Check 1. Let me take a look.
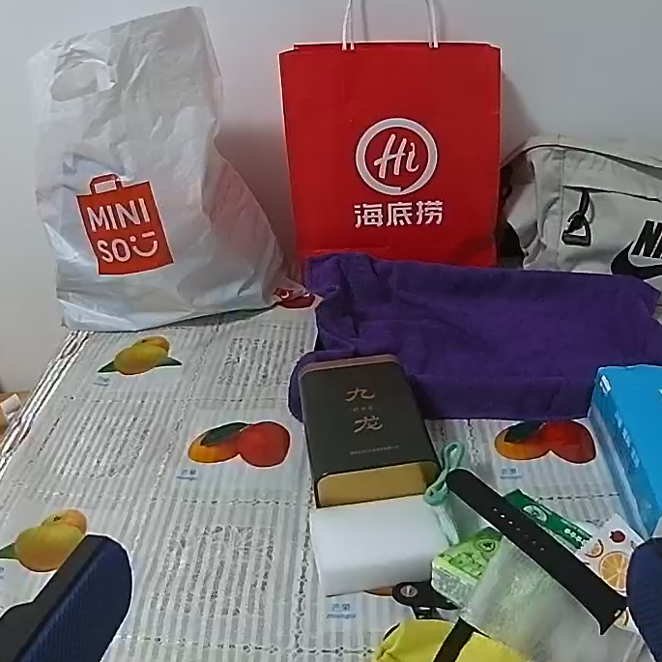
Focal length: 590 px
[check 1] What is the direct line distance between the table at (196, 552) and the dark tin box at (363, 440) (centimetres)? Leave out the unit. 14.0
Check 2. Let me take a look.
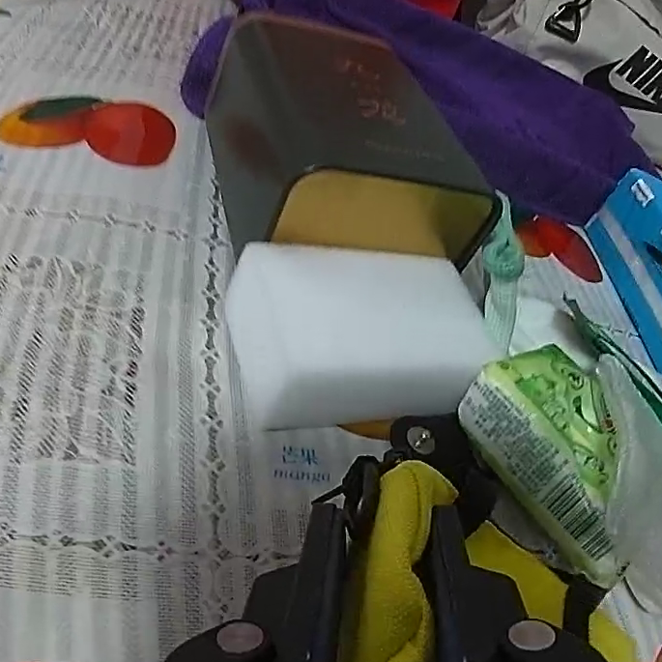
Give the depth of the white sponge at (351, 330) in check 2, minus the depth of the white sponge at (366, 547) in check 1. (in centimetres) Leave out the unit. -17.9
